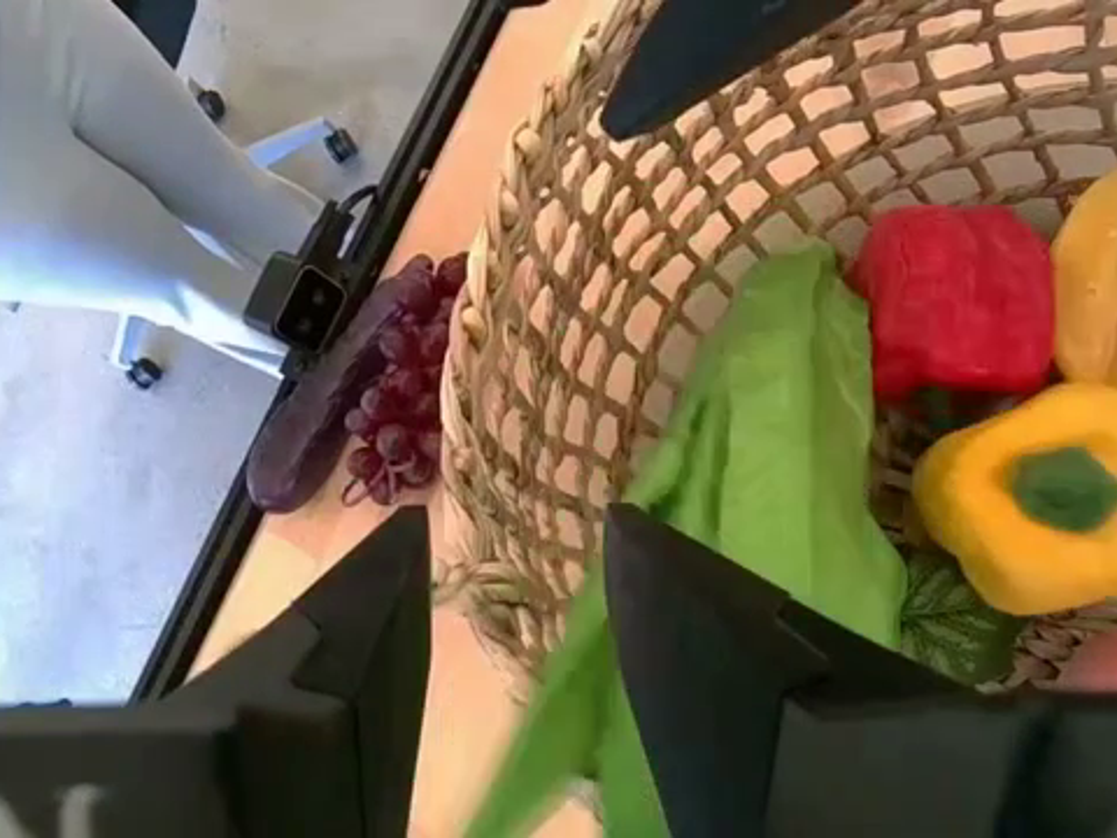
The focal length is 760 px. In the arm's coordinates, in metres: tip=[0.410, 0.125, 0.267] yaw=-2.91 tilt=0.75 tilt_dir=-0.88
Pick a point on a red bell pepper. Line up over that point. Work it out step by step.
Red bell pepper: pixel (959, 299)
Where the gripper would land: (682, 612)
Gap right in the image ≈ 0.106 m
Gap up in the image ≈ 0.105 m
Image right, in the arm's axes = (cos(yaw), sin(yaw)) = (cos(-2.91), sin(-2.91)) = (-0.973, -0.230)
Image up, in the arm's axes = (-sin(yaw), cos(yaw)) = (0.230, -0.973)
Move = gap right × image right + gap up × image up = 0.106 × (-0.973, -0.230) + 0.105 × (0.230, -0.973) = (-0.079, -0.127) m
Target = tip + move = (0.410, 0.125) + (-0.079, -0.127) = (0.331, -0.002) m
Distance to move = √((-0.079)² + (-0.127)²) = 0.150 m
Lined up to begin with (within 0.02 m)? 0.150 ≥ 0.02, so no
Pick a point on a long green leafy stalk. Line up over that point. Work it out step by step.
Long green leafy stalk: pixel (769, 455)
Where the gripper would land: (682, 612)
Gap right in the image ≈ 0.035 m
Gap up in the image ≈ 0.037 m
Image right, in the arm's axes = (cos(yaw), sin(yaw)) = (cos(-2.91), sin(-2.91)) = (-0.973, -0.230)
Image up, in the arm's axes = (-sin(yaw), cos(yaw)) = (0.230, -0.973)
Move = gap right × image right + gap up × image up = 0.035 × (-0.973, -0.230) + 0.037 × (0.230, -0.973) = (-0.026, -0.044) m
Target = tip + move = (0.410, 0.125) + (-0.026, -0.044) = (0.384, 0.081) m
Distance to move = √((-0.026)² + (-0.044)²) = 0.051 m
Lined up to begin with (within 0.02 m)? 0.051 ≥ 0.02, so no
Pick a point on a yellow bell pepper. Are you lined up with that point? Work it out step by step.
Yellow bell pepper: pixel (1057, 494)
Where the gripper would land: (682, 612)
Gap right in the image ≈ 0.122 m
Gap up in the image ≈ 0.034 m
Image right, in the arm's axes = (cos(yaw), sin(yaw)) = (cos(-2.91), sin(-2.91)) = (-0.973, -0.230)
Image up, in the arm's axes = (-sin(yaw), cos(yaw)) = (0.230, -0.973)
Move = gap right × image right + gap up × image up = 0.122 × (-0.973, -0.230) + 0.034 × (0.230, -0.973) = (-0.111, -0.061) m
Target = tip + move = (0.410, 0.125) + (-0.111, -0.061) = (0.299, 0.064) m
Distance to move = √((-0.111)² + (-0.061)²) = 0.127 m
Lined up (within 0.02 m)? 0.127 ≥ 0.02, so no
